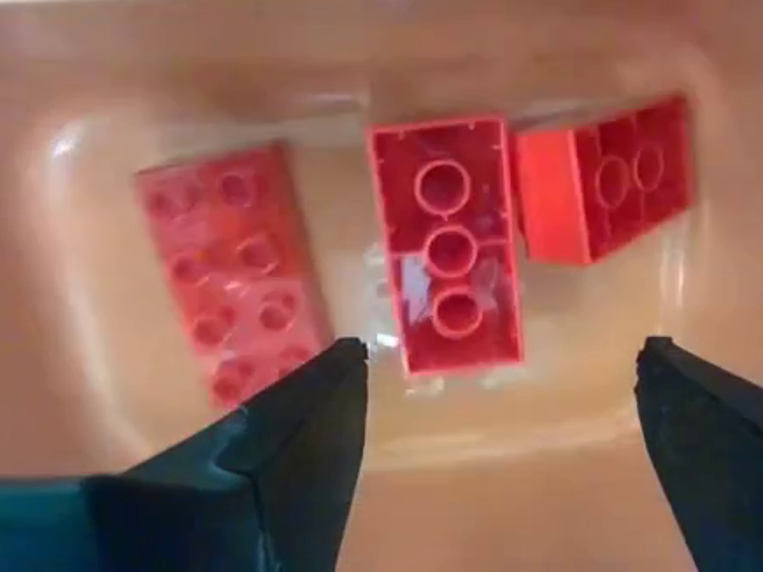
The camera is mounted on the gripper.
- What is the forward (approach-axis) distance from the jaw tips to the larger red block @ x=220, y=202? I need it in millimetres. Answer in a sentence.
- To be level with the larger red block @ x=220, y=202, the gripper must still advance 43 mm.
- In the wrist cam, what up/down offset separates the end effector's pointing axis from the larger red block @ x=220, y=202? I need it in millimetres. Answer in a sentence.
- For the arm to point straight at the larger red block @ x=220, y=202, its up/down shift in the gripper's own frame is 21 mm up.
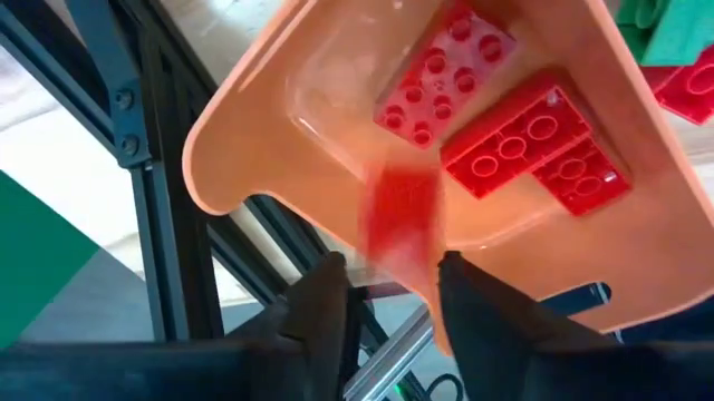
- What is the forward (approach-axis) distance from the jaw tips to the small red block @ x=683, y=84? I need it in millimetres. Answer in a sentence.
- To be level with the small red block @ x=683, y=84, the gripper must still advance 63 mm.
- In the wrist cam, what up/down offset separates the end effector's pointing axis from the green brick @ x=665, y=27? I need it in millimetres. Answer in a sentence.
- For the arm to point straight at the green brick @ x=665, y=27, its up/down shift in the gripper's own frame is 71 mm up.
